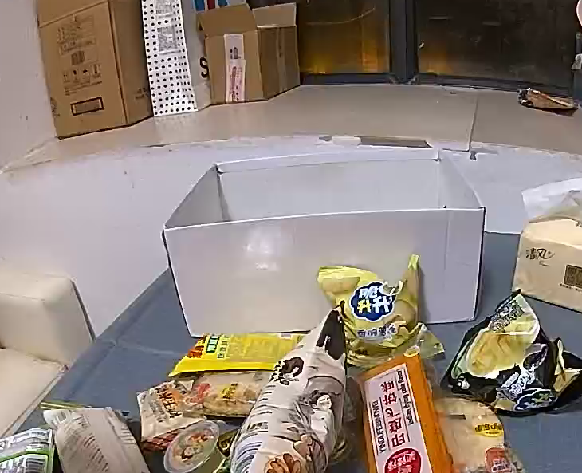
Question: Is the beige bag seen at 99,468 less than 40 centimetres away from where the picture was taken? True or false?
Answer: true

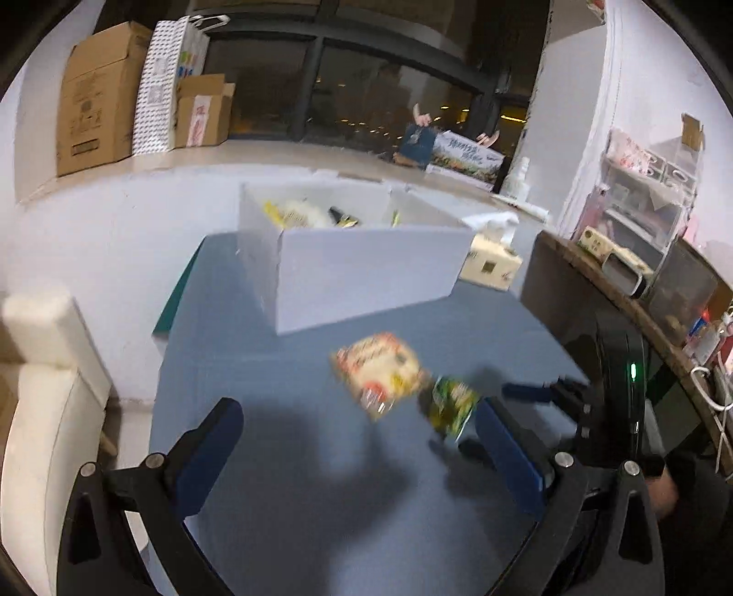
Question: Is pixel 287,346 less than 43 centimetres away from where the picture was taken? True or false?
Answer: true

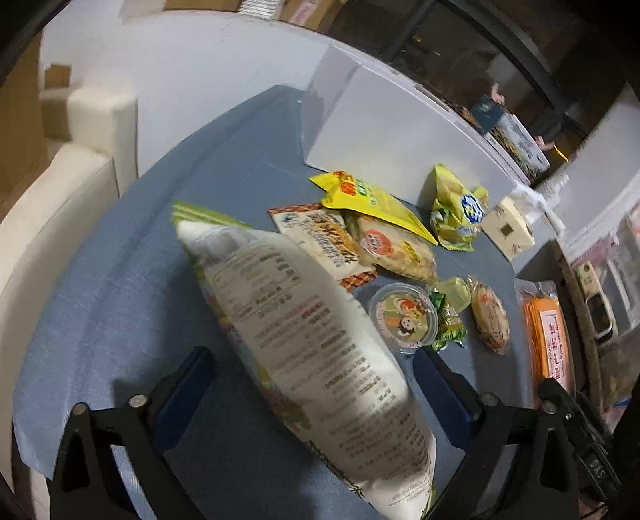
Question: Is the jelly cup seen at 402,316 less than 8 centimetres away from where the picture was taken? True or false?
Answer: false

